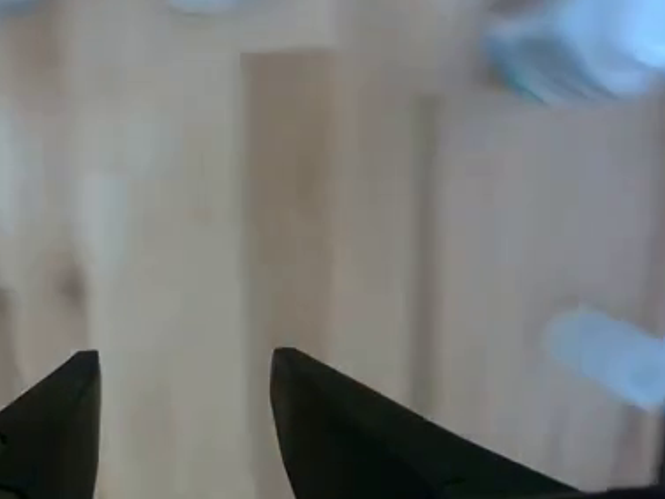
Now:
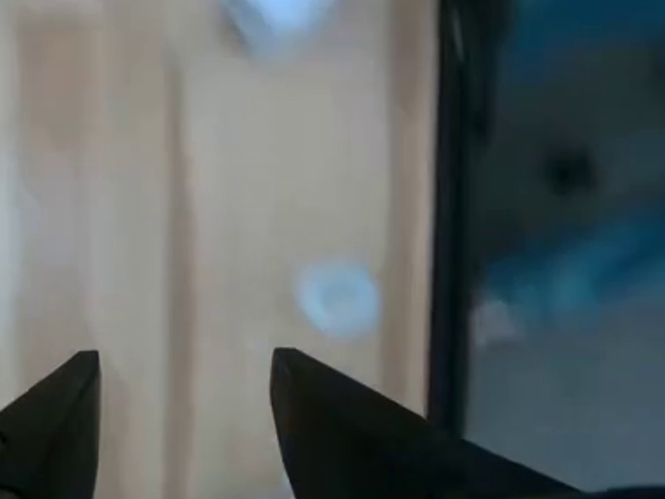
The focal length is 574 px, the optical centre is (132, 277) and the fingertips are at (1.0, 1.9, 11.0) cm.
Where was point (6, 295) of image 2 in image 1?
[236, 368]
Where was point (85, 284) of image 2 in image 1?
[323, 354]
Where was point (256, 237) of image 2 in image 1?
[511, 299]
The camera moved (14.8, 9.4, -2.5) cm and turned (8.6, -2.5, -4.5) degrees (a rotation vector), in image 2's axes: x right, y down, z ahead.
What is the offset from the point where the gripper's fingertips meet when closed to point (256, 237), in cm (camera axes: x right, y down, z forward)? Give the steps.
In image 1: (511, 299)
Lens distortion: small
Without the rotation = (511, 299) rotated by (-8.6, 2.5, 4.5) degrees = (550, 421)
Parallax in x = 550 − 256 = 294 px
Pixels from centre = 550 − 132 = 418 px
Depth = (focal length × move right − pixels from centre × move ahead) ÷ parallax = (574 × 14.8 − 418 × (-2.5)) ÷ 294 = (8495.2 − (-1045)) ÷ 294 = 9540.2 ÷ 294 = 32.4 cm
Right of the camera = (x − centre x) × depth ÷ focal length = (256 − 132) × 32.4 ÷ 574 = 7.0 cm
Down from the camera = (y − centre y) × depth ÷ focal length = (237 − 277) × 32.4 ÷ 574 = -2.3 cm
From the fingertips = (right, down, depth) − fingertips = (7.0, -2.3, 32.4) − (1.0, 1.9, 11.0) = (6.0, -4.2, 21.4) cm
Between the fingers? no
